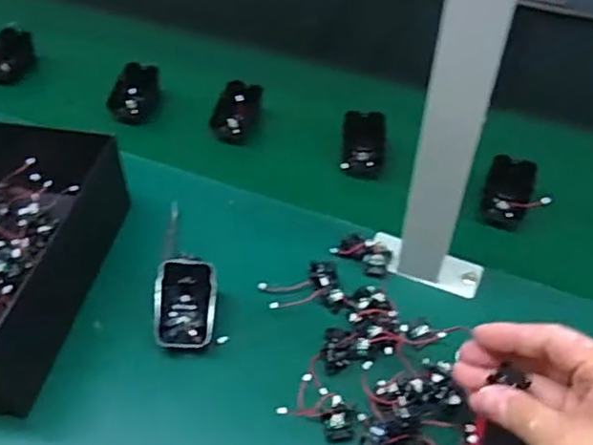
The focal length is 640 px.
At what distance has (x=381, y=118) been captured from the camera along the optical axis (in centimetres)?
66.3

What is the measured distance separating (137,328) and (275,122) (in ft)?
0.928

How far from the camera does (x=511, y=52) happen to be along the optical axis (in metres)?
0.958

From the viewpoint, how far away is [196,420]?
50.1 cm

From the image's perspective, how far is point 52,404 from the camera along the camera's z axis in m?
0.494

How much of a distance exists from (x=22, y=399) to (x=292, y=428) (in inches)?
8.02

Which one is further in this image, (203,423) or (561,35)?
(561,35)

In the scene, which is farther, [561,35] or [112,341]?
[561,35]

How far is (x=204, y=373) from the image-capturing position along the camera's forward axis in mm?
514

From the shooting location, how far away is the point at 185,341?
51.6cm

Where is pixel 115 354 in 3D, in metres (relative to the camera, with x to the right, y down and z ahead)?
(-0.148, 0.108, 0.523)

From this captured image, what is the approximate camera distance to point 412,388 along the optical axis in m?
0.473

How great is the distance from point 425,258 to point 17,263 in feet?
1.096

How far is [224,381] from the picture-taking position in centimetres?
51.5

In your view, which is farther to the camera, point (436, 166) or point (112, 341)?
point (112, 341)

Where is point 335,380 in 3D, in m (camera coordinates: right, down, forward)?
(0.030, 0.122, 0.497)

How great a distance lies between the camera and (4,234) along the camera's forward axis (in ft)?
1.866

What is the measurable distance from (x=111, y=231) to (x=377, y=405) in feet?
0.926

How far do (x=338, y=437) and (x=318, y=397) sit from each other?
0.033 meters

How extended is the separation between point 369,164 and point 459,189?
164 millimetres

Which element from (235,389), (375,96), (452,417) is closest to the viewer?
(452,417)

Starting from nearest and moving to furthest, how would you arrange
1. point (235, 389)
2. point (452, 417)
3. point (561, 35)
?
point (452, 417), point (235, 389), point (561, 35)

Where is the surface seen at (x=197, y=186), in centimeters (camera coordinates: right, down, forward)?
(-9.9, -3.6, 64.3)
